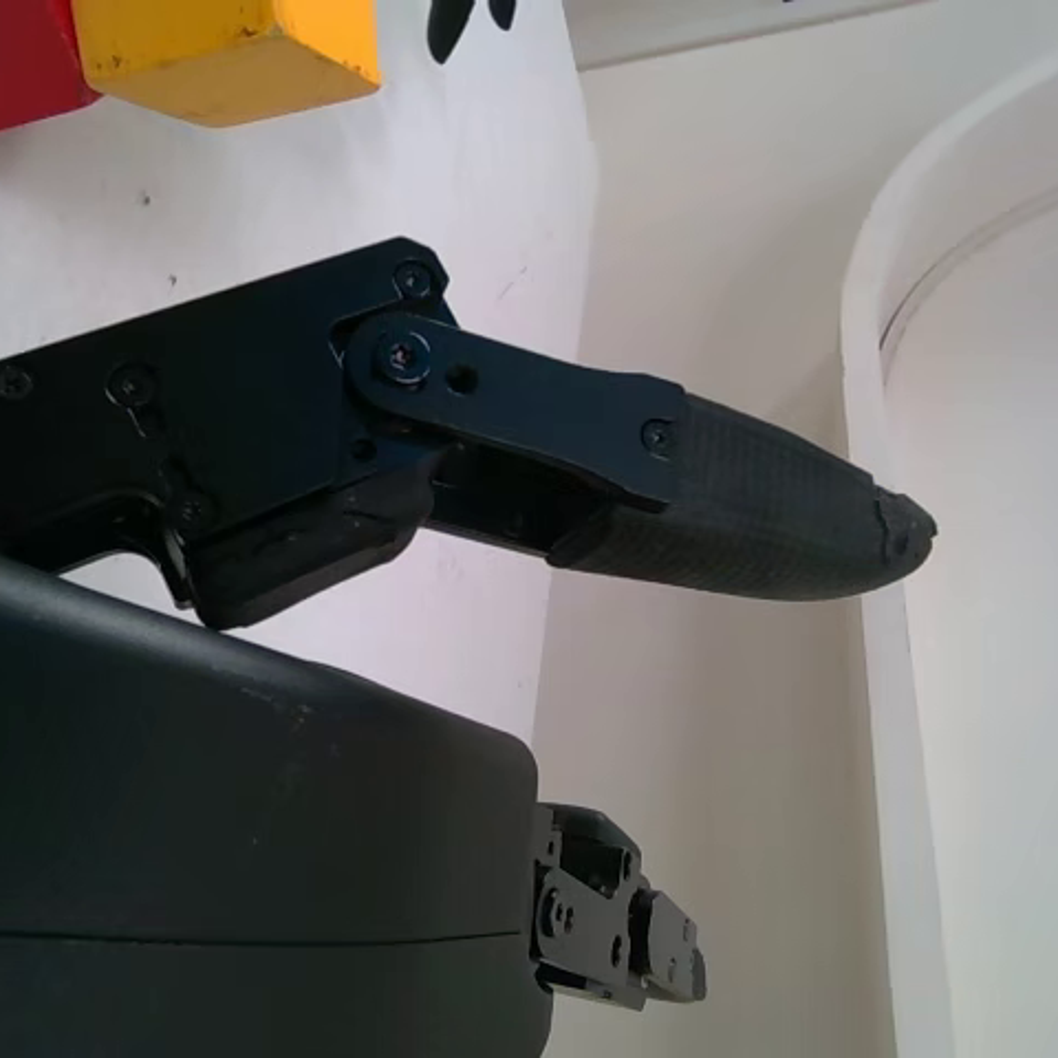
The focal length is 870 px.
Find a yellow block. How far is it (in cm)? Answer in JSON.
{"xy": [199, 60], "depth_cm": 16.2}
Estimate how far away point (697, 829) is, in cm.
63.5
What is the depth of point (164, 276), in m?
0.27
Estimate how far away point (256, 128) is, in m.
0.32
